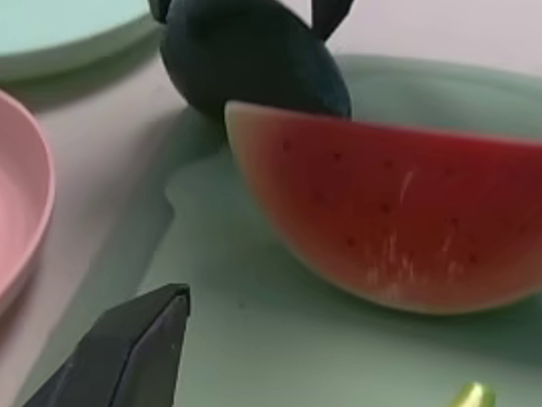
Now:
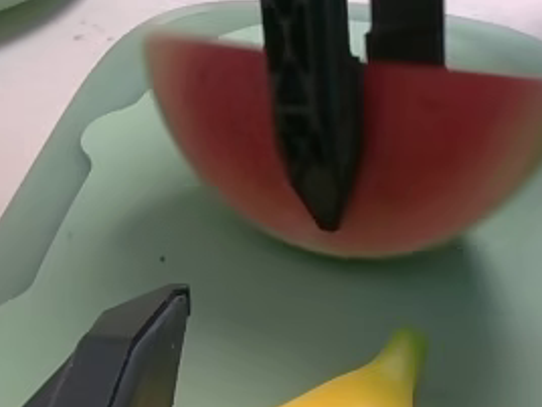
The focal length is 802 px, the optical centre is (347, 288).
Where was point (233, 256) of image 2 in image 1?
[309, 304]
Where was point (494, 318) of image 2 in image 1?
out of view
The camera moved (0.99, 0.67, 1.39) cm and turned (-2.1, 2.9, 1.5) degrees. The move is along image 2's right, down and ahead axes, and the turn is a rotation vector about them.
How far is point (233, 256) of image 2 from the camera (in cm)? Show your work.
Same point in image 1: (309, 304)
Lens distortion: small
Corrected for the turn = (309, 304) rotated by (2.1, -2.9, -1.5) degrees = (268, 276)
Shift in x = 268 − 233 = 35 px
Pixels from centre = 268 − 347 = -79 px
Depth = (focal length × move right − pixels from centre × move ahead) ÷ shift = (802 × 0.99 − (-79) × 1.39) ÷ 35 = (793.98 − (-109.81)) ÷ 35 = 903.79 ÷ 35 = 25.8 cm
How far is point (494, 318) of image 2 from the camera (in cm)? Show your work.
Same point in image 1: out of view, so can't triangulate
Depth by eye ≈ 24.8 cm
